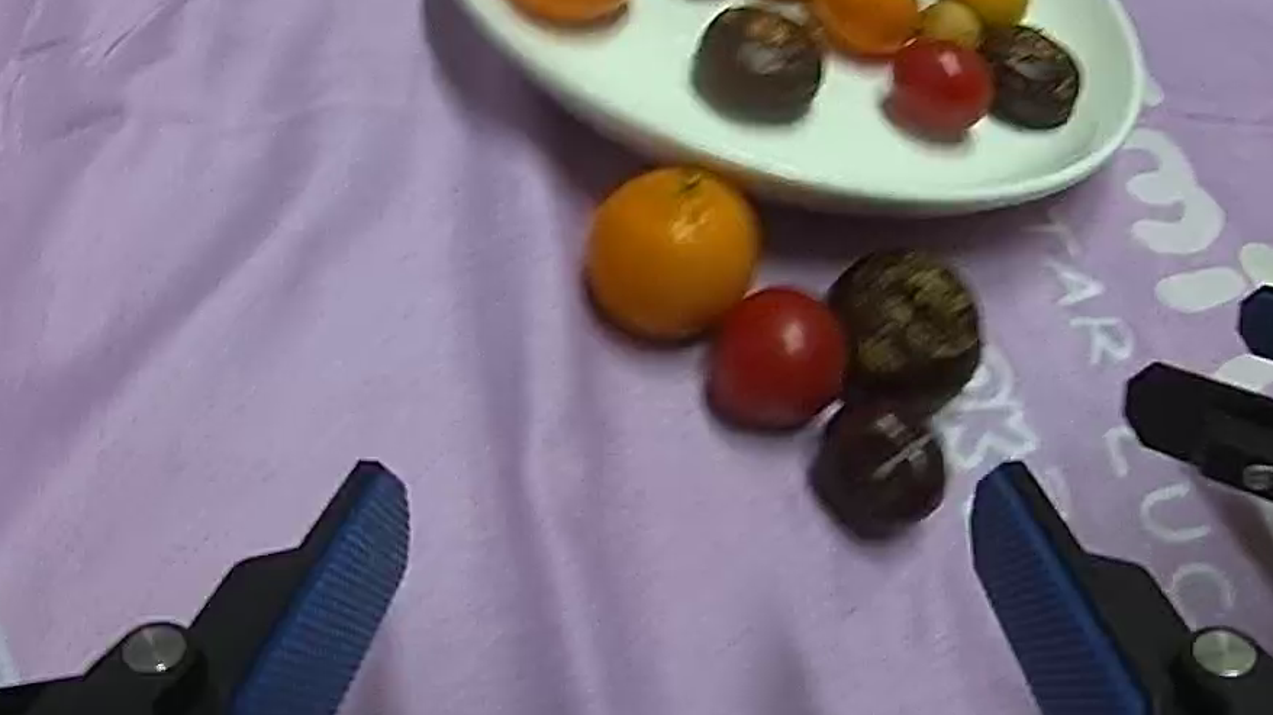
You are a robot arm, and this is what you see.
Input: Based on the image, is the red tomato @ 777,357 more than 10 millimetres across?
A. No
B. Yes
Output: B
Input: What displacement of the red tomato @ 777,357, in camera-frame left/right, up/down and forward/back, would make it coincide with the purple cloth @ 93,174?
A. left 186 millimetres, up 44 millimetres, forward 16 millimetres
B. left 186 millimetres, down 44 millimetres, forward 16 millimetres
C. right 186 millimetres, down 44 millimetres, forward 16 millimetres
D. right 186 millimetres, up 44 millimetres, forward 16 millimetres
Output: A
